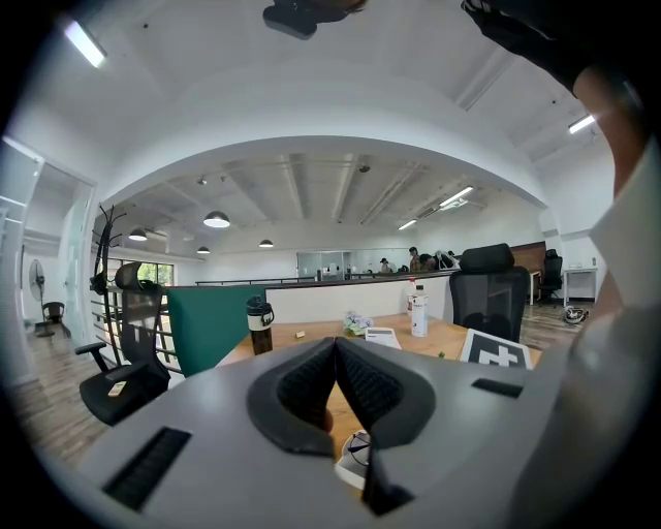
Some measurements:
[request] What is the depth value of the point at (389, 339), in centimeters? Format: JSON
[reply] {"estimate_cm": 53.8}
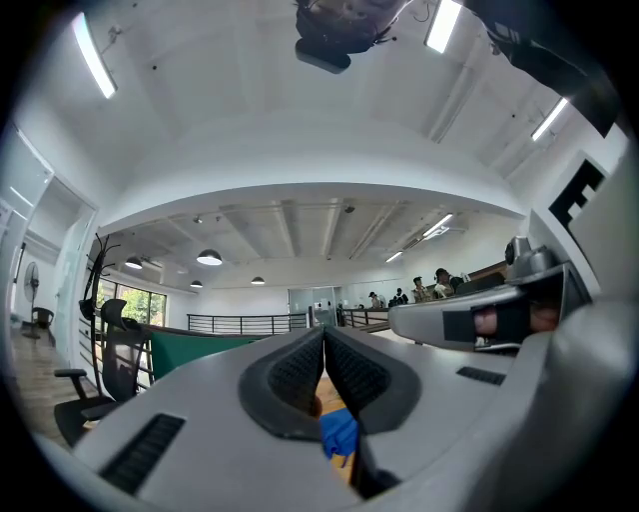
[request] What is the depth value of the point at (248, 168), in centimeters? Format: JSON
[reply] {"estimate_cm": 129.0}
